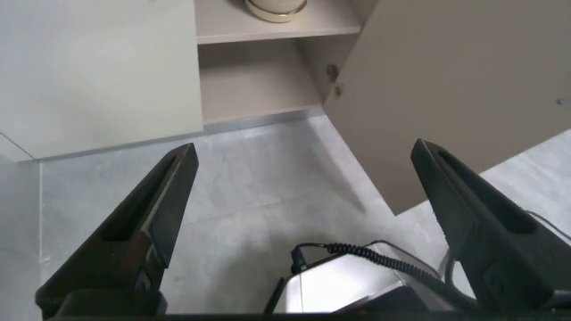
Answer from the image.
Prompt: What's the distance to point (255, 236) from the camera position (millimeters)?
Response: Around 797 mm

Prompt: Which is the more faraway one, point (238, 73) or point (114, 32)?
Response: Point (238, 73)

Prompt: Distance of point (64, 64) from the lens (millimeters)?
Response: Around 468 mm

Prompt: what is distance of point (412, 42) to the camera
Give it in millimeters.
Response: Around 548 mm

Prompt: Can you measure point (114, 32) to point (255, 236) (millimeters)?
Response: Around 566 mm

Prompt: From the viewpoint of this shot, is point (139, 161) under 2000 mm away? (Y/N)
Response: Y

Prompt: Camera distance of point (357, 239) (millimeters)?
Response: Around 848 mm

